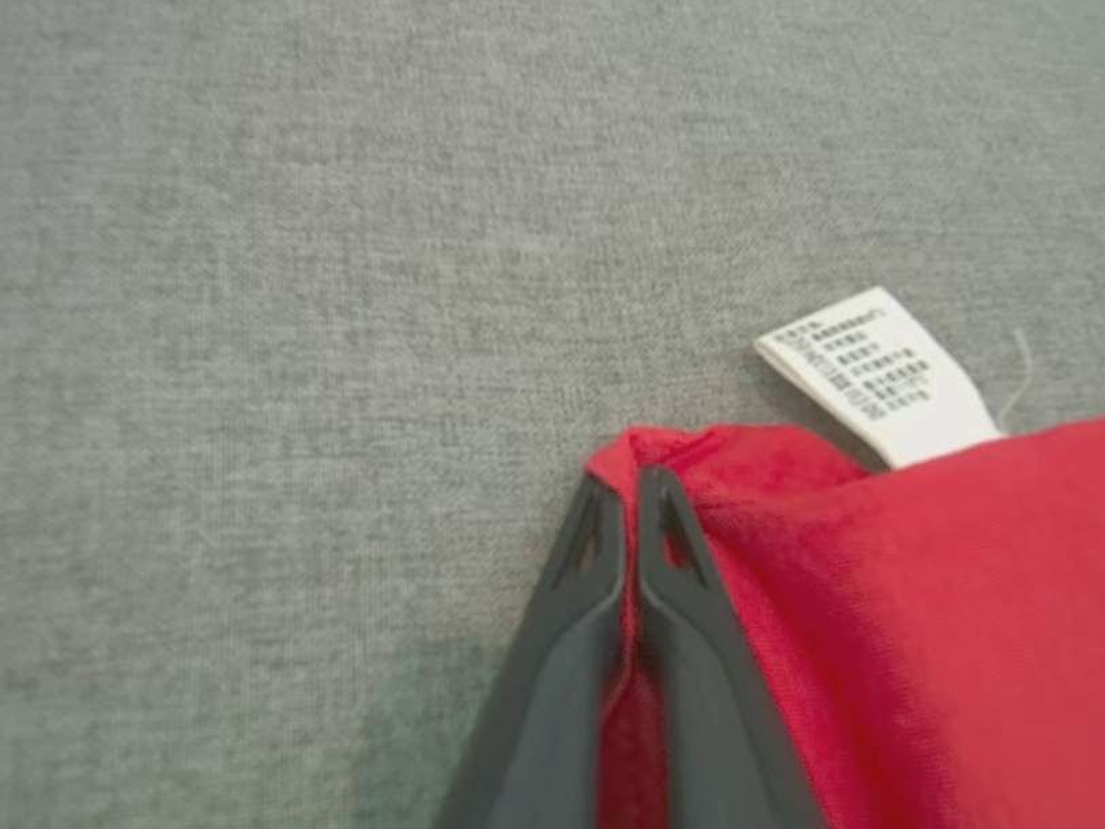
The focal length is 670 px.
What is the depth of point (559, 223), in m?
0.105
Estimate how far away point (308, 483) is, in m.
0.084
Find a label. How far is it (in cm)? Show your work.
Pixel: (883, 375)
Edges: (814, 313), (952, 451)
Span in the image = sqrt((952 - 814)^2 + (451 - 313)^2) = 195 px
Real span: about 3.0 cm
Depth = focal length * real span / span in the image = 670 * 3.0 / 195 = 10.3 cm
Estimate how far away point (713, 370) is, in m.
0.101
